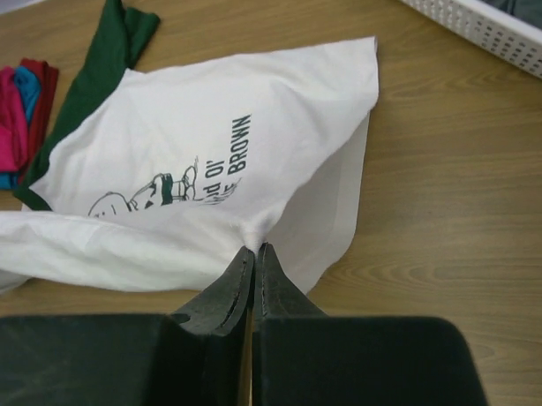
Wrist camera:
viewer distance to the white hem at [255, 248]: 0.133m.
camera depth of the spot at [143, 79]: 0.546m.
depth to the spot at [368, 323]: 0.033m.
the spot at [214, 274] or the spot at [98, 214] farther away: The spot at [98, 214].
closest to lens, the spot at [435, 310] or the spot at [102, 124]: The spot at [435, 310].
